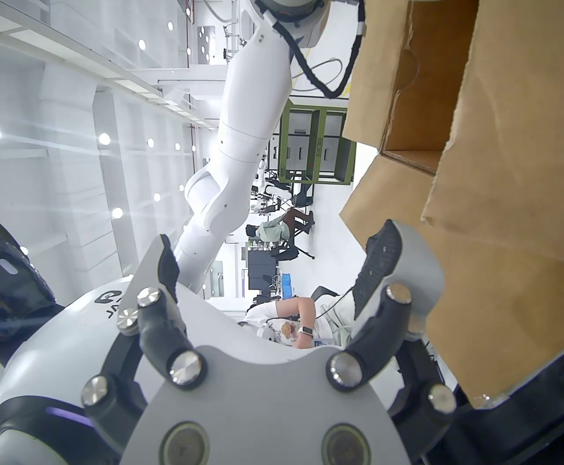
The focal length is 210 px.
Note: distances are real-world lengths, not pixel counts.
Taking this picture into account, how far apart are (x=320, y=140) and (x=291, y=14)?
172.3cm

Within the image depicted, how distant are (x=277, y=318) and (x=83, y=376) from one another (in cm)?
83.1

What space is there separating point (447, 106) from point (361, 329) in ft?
1.360

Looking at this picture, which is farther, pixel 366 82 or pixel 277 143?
pixel 277 143

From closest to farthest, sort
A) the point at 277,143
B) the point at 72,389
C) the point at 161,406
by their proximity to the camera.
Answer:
1. the point at 161,406
2. the point at 72,389
3. the point at 277,143

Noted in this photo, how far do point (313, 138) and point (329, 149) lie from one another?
21.9 centimetres

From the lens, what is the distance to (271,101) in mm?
279

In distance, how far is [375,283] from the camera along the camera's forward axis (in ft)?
0.269

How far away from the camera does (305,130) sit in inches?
73.21

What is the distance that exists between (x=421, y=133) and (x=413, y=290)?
0.363 meters

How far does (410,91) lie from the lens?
29.6 cm

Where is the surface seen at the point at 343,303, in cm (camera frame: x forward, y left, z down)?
(93.9, -30.7, 34.8)

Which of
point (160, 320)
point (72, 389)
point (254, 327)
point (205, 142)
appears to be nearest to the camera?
point (160, 320)

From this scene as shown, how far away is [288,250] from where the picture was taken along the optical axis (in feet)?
12.034

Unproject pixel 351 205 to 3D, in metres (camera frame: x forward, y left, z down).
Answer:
(0.376, -0.138, -0.036)

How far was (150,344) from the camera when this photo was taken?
0.210 ft

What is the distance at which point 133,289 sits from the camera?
8.7 cm

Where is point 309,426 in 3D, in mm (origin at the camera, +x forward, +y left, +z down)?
(48, -8, 48)

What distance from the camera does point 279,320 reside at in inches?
37.02

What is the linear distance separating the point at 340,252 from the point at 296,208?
153.4 cm

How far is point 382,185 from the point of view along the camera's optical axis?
311 millimetres

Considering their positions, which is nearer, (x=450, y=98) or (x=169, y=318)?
(x=169, y=318)

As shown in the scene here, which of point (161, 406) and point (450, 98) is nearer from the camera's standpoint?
point (161, 406)
